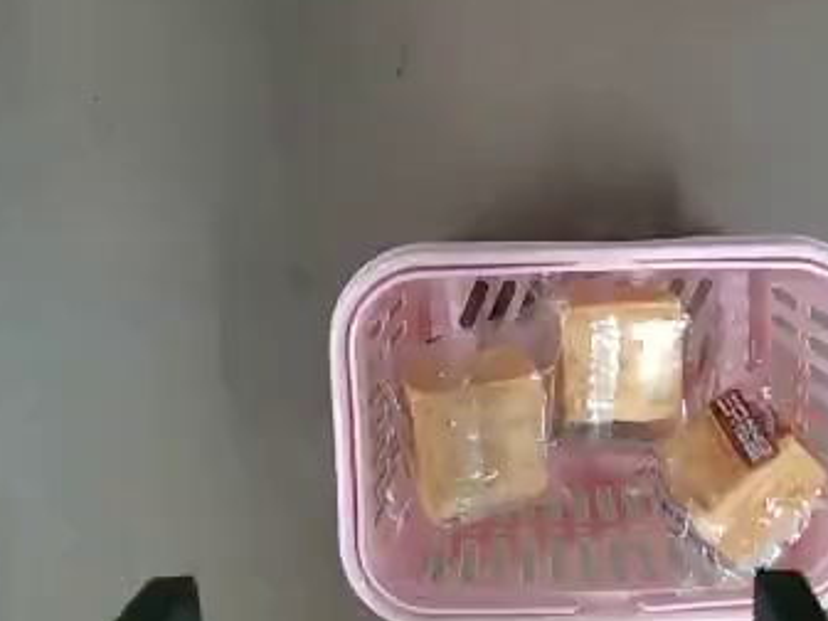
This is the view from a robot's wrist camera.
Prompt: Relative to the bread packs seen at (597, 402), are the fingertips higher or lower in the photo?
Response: lower

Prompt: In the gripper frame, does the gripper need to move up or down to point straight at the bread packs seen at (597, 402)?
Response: down

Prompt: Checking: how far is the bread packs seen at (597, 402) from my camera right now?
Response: 20.8 inches

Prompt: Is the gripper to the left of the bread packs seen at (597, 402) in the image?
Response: yep

